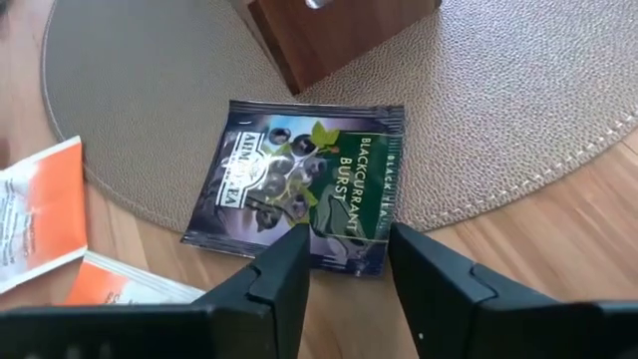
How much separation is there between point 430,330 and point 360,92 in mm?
88

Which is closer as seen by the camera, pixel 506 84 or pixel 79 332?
pixel 79 332

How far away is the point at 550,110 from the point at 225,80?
12.8 centimetres

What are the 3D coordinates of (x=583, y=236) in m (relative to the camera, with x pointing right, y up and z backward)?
(0.076, -0.017, -0.093)

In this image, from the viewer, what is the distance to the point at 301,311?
0.087 m

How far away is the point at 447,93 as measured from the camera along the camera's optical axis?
119mm

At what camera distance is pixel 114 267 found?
0.123m

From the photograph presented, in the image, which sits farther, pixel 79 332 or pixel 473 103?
pixel 473 103

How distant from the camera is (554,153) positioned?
0.339 ft

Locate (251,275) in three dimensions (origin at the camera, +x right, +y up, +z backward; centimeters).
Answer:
(-1.5, -2.0, -6.7)

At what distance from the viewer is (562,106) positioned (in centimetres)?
10.8

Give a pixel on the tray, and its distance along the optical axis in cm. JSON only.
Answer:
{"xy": [329, 29], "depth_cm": 12.0}

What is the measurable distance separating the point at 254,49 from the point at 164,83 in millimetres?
46

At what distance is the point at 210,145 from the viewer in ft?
0.436

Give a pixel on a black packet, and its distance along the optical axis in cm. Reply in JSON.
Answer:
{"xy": [298, 184], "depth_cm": 11.8}

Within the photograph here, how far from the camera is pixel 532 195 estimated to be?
100mm

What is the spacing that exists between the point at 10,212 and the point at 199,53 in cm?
11.1

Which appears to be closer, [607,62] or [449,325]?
[449,325]

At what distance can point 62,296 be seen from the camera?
12.4 centimetres

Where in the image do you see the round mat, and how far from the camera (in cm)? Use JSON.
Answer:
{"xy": [150, 90], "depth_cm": 15.2}
